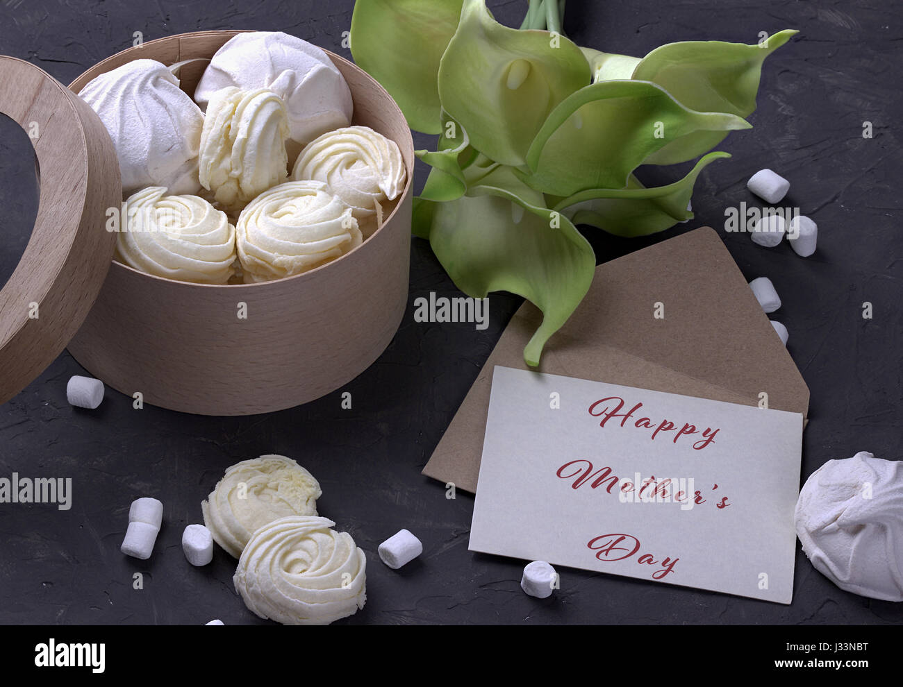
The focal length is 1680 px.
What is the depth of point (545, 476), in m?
0.79
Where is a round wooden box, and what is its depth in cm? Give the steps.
Location: (253, 317)
Endpoints: (150, 401), (407, 128)
Apparent size = √((407 − 150)² + (401 − 128)²) = 375 px
True size ≈ 17.4 cm
Depth = focal length × true size / apparent size = 1680 × 17.4 / 375 = 78.0 cm
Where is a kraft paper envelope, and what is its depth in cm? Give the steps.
Location: (644, 343)
Endpoints: (423, 470), (761, 308)
Apparent size = √((761 − 423)² + (470 − 308)²) = 375 px
True size ≈ 18.7 cm
Depth = focal length × true size / apparent size = 1680 × 18.7 / 375 = 83.8 cm
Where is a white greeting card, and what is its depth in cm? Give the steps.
Location: (640, 484)
Endpoints: (483, 454), (792, 515)
Apparent size = √((792 − 483)² + (515 − 454)²) = 315 px
True size ≈ 14.8 cm
Depth = focal length × true size / apparent size = 1680 × 14.8 / 315 = 78.9 cm
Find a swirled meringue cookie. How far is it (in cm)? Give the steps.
Location: (283, 77)
Endpoints: (216, 53), (353, 107)
Apparent size = √((353 − 216)² + (107 − 53)²) = 147 px
True size ≈ 7.1 cm
Depth = focal length × true size / apparent size = 1680 × 7.1 / 147 = 81.1 cm
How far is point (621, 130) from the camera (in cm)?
78.0
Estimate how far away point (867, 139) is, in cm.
92.8
